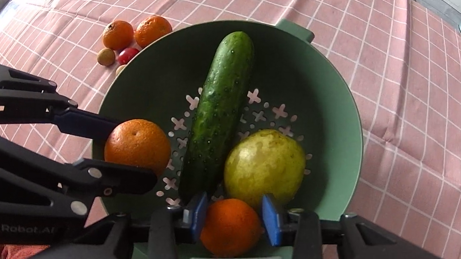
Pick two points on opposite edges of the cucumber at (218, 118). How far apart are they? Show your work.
Physical size: about 3.4 cm
Opposite edges: (195, 112), (238, 124)
Size in pixels = sqrt((238 - 195)^2 + (124 - 112)^2) = 45 px
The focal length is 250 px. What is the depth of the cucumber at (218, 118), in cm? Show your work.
Distance from the camera = focal length * physical size / size in pixels = 250 * 3.4 / 45 = 18.9 cm
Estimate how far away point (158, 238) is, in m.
0.073
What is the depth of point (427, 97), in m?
0.247
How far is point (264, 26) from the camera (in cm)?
18.5
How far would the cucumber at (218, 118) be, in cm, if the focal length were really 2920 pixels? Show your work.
Distance from the camera = focal length * physical size / size in pixels = 2920 * 3.4 / 45 = 220.6 cm
